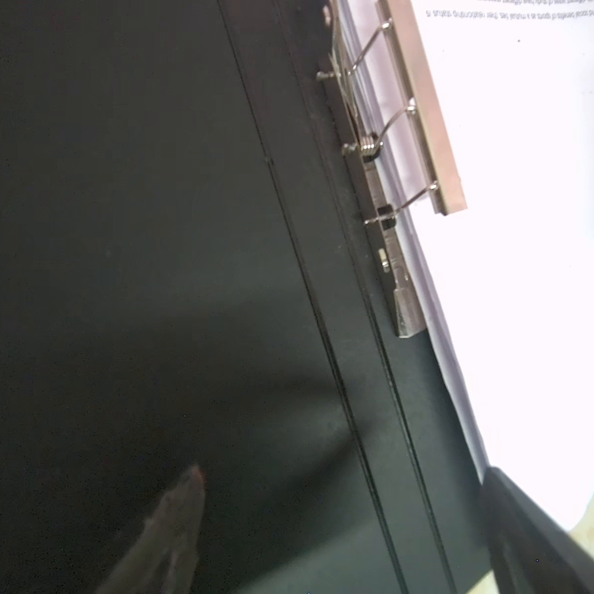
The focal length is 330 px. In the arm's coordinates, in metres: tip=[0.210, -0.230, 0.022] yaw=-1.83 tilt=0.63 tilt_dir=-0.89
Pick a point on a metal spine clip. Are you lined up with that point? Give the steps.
Metal spine clip: at (436, 128)
Where the gripper would land if lowered vertically: (315, 464)
Offset right in the image ≈ 0.033 m
Offset up in the image ≈ 0.101 m
Image right, in the arm's axes = (cos(yaw), sin(yaw)) = (cos(-1.83), sin(-1.83)) = (-0.256, -0.967)
Image up, in the arm's axes = (-sin(yaw), cos(yaw)) = (0.967, -0.256)
Move = offset right × image right + offset up × image up = 0.033 × (-0.256, -0.967) + 0.101 × (0.967, -0.256) = (0.089, -0.058) m
Target = tip + move = (0.210, -0.230) + (0.089, -0.058) = (0.299, -0.288) m
Length of the move = √(0.089² + (-0.058)²) = 0.106 m
Lined up (within 0.02 m)? 0.106 ≥ 0.02, so no
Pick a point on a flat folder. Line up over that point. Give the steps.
Flat folder: at (81, 206)
Where the gripper would land if lowered vertically: (315, 464)
Offset right in the image ≈ -0.064 m
Offset up in the image ≈ 0.072 m
Image right, in the arm's axes = (cos(yaw), sin(yaw)) = (cos(-1.83), sin(-1.83)) = (-0.256, -0.967)
Image up, in the arm's axes = (-sin(yaw), cos(yaw)) = (0.967, -0.256)
Move = offset right × image right + offset up × image up = -0.064 × (-0.256, -0.967) + 0.072 × (0.967, -0.256) = (0.086, 0.043) m
Target = tip + move = (0.210, -0.230) + (0.086, 0.043) = (0.296, -0.187) m
Length of the move = √(0.086² + 0.043²) = 0.096 m
Already lined up (within 0.02 m)? 0.096 ≥ 0.02, so no
